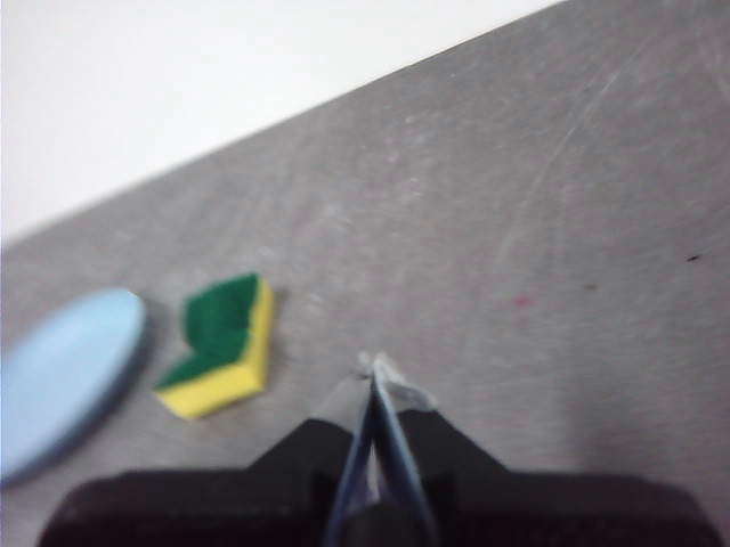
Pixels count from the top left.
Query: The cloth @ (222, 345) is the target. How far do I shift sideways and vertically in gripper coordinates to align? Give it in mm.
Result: left 99 mm and down 95 mm
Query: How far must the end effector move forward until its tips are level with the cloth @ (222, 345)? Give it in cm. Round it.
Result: about 18 cm
